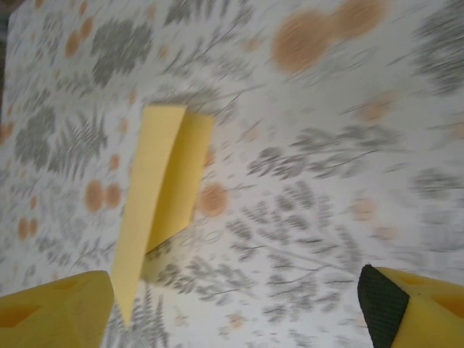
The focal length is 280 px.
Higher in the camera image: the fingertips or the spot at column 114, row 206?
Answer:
The spot at column 114, row 206
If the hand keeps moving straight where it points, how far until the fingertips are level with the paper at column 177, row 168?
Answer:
Around 18 centimeters
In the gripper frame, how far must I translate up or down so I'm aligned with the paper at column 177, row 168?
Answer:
Down 4 centimeters
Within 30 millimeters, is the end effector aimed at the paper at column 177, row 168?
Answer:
No
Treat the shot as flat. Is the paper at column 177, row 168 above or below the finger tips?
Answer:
Above
